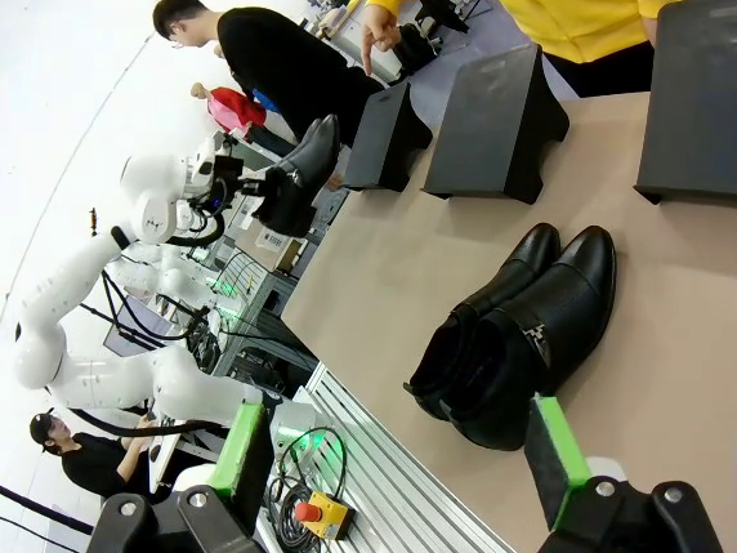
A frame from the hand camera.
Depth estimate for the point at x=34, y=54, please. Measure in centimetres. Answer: roughly 330.4 centimetres
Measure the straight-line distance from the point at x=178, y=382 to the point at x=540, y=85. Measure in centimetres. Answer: roughly 87.2 centimetres
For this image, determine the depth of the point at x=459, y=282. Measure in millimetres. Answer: roughly 695 millimetres
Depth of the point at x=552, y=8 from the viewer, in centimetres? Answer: roughly 68.2 centimetres
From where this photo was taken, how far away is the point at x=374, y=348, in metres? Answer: roughly 0.796 metres
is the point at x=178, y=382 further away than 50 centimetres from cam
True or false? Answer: true
